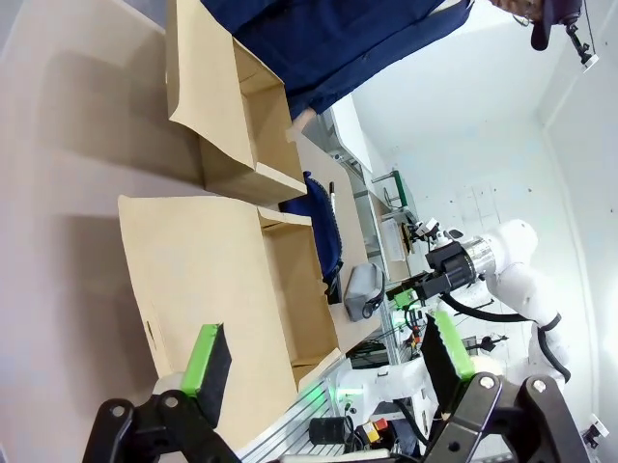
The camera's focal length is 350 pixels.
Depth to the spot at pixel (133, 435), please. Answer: approximately 3.3 in
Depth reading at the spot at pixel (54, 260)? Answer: approximately 10.0 in
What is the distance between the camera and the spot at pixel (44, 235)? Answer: approximately 9.8 in
